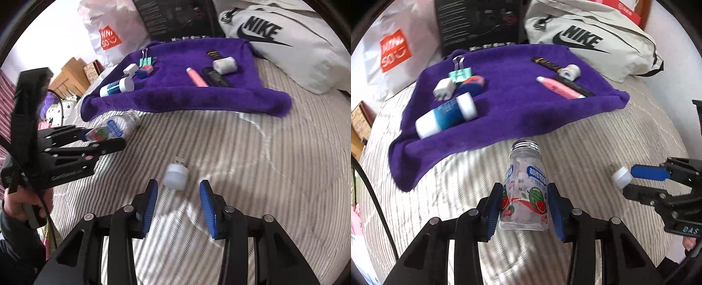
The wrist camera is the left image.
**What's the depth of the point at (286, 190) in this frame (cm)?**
11 cm from the camera.

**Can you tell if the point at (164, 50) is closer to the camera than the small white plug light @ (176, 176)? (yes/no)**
No

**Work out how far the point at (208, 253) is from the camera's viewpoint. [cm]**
Roughly 10 cm from the viewpoint.

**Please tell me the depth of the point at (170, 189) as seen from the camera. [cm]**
Its depth is about 15 cm.

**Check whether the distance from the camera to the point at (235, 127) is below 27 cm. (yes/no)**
Yes

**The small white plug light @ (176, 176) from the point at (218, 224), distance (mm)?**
Close to 72 mm.

